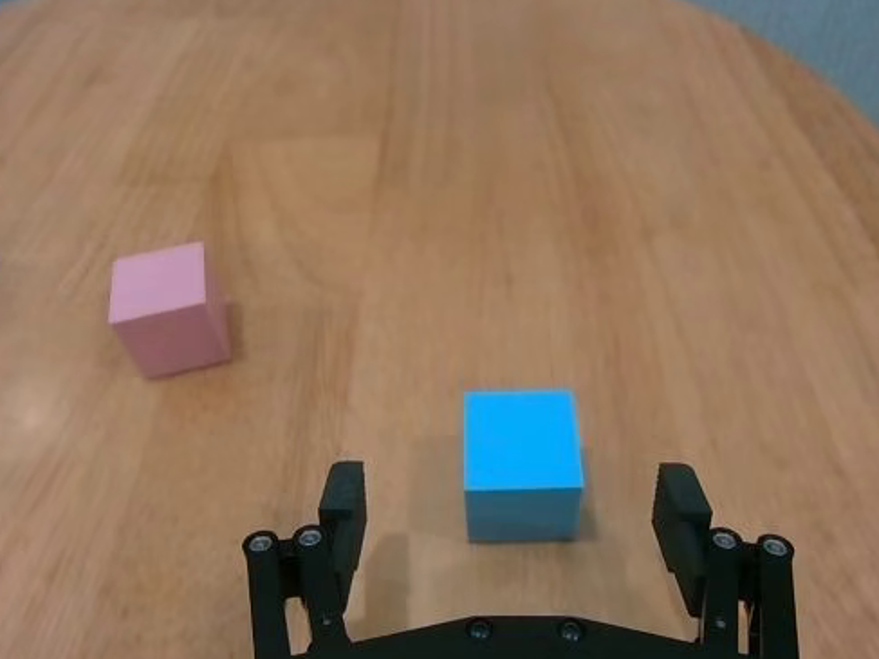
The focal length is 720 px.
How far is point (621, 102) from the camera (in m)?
0.348
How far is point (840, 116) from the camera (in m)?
0.332
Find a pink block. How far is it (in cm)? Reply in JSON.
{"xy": [168, 307], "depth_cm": 22.3}
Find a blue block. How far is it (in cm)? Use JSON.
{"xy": [522, 434], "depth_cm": 18.6}
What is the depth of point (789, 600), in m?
0.126
